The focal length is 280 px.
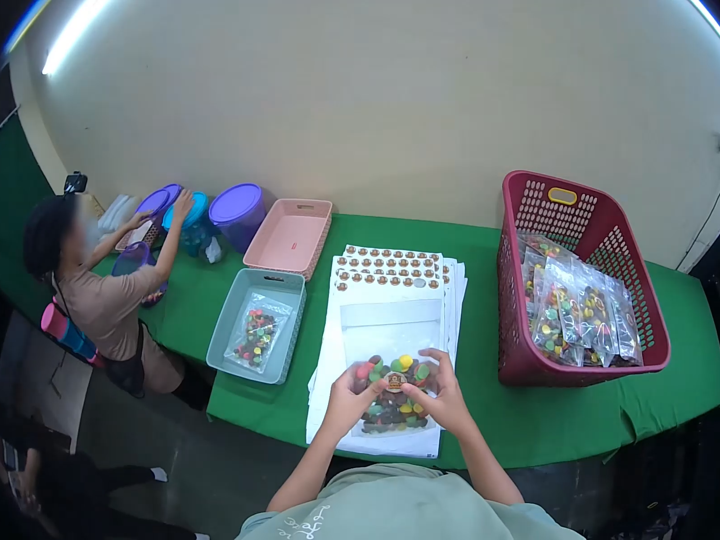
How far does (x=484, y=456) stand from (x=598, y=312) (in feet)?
1.24

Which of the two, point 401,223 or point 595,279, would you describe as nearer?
point 595,279

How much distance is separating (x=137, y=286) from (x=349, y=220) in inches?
29.02

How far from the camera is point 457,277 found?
0.82m

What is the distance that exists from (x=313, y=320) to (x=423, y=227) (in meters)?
0.48

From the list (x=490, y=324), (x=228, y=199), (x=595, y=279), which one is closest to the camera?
(x=595, y=279)

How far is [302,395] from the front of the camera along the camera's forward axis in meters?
0.64

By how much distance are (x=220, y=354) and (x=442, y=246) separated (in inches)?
30.46

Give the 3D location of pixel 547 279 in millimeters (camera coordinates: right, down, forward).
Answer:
(391, 19, 479)

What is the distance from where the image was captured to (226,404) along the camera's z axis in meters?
0.62

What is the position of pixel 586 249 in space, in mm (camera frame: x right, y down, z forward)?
(761, -72, 695)

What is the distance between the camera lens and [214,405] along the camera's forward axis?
627 mm

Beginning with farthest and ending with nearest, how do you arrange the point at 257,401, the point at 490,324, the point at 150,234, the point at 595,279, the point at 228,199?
the point at 150,234 > the point at 228,199 > the point at 490,324 > the point at 257,401 > the point at 595,279

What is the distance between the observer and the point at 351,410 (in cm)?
34.4

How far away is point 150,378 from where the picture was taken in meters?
0.74

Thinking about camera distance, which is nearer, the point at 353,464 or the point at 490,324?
the point at 353,464

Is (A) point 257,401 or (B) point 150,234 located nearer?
(A) point 257,401

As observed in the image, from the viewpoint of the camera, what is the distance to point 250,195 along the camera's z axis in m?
0.89

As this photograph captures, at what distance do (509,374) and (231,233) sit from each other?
43.21 inches

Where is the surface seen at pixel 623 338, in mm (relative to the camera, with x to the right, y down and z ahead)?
(560, 145, 369)

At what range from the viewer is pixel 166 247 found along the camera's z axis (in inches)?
27.68

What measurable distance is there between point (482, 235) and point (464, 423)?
0.71 m

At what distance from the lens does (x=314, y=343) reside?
727mm
